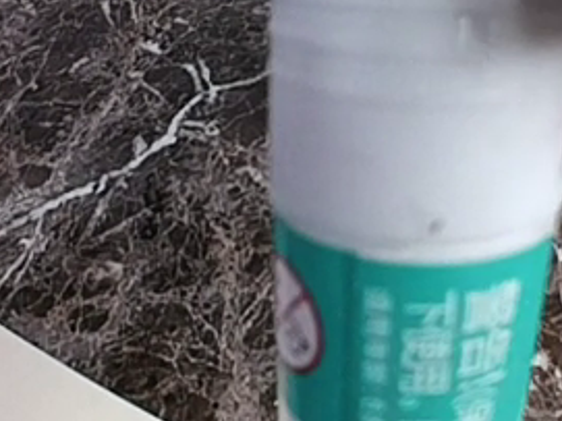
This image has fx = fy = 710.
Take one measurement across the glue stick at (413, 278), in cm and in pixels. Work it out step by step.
Actual span ≈ 2.1 cm
Endpoints: (276, 275), (546, 282)
Span in pixels = √((546 − 276)² + (282 − 275)²) = 270 px
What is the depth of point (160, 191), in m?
0.358
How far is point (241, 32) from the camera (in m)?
0.445
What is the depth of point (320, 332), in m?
0.052
